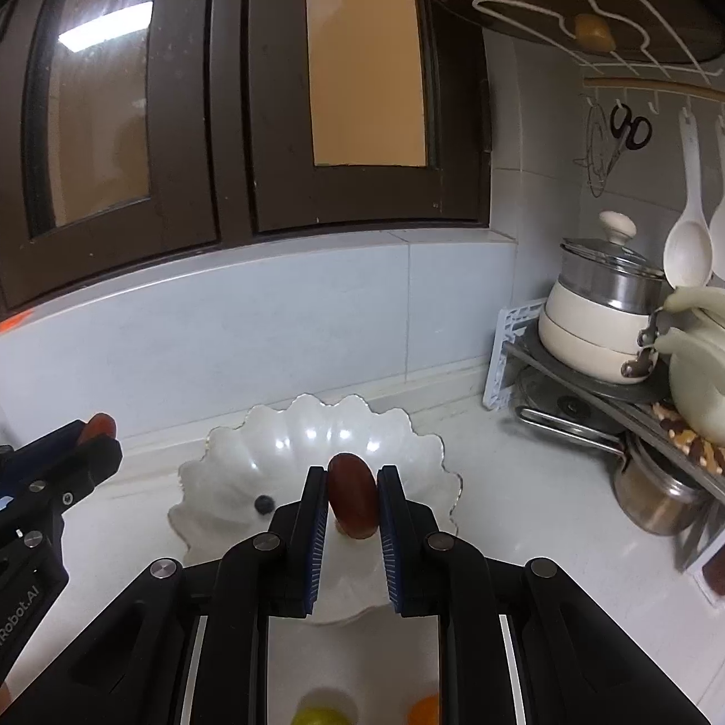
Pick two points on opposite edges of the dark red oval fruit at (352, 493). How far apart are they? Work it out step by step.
Real size ≈ 3.1 cm
Endpoints: (349, 452), (356, 539)
Size in the image = √((356 - 349)² + (539 - 452)²) = 87 px
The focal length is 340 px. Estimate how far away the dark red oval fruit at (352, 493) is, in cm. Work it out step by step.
Depth = focal length · real size / size in the image = 340 · 3.1 / 87 = 12.1 cm
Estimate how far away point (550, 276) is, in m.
0.490
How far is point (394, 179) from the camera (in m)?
0.401
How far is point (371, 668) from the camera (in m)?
0.215
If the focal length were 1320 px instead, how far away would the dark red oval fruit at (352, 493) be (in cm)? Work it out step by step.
Depth = focal length · real size / size in the image = 1320 · 3.1 / 87 = 47.0 cm
